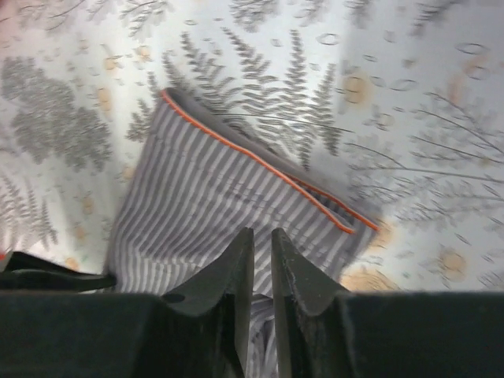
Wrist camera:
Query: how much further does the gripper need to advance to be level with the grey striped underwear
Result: Around 6.4 centimetres
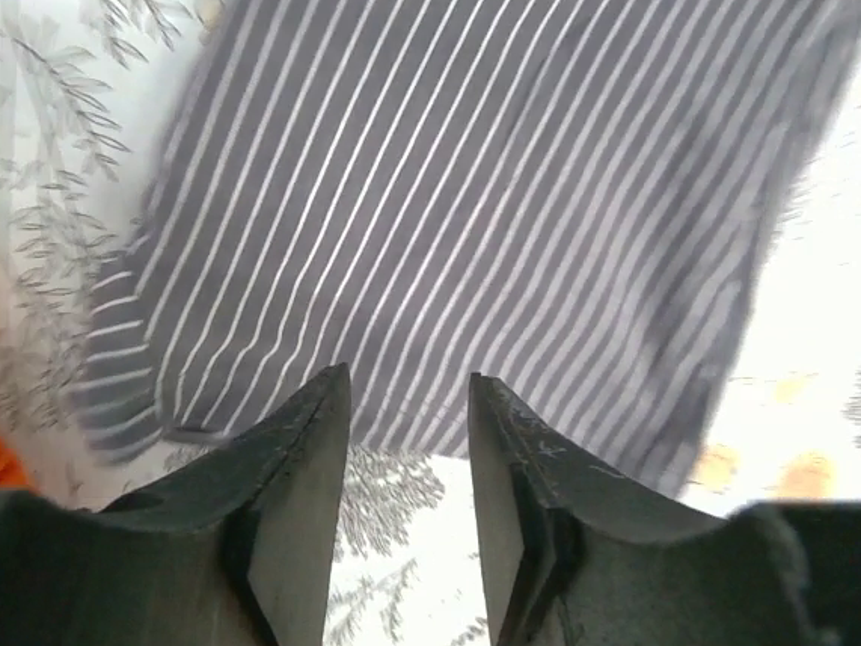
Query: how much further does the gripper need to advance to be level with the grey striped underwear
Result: Around 8.3 centimetres
